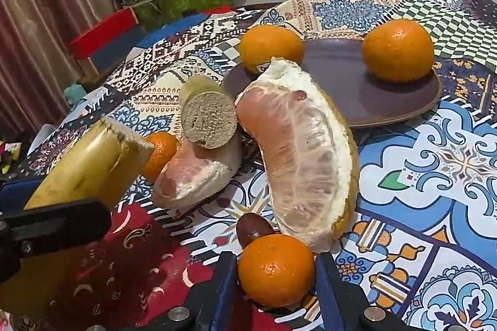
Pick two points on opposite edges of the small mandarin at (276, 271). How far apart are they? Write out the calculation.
Real size ~ 3.2 cm
Endpoints: (276, 233), (276, 308)
Apparent size = 308 - 233 = 75 px
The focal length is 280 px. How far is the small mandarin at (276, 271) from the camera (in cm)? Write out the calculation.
Depth = focal length * real size / apparent size = 280 * 3.2 / 75 = 11.9 cm
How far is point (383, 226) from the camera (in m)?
0.14
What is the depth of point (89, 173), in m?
0.10
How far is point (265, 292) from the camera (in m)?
0.11
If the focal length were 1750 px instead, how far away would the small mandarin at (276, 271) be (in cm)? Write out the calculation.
Depth = focal length * real size / apparent size = 1750 * 3.2 / 75 = 74.7 cm
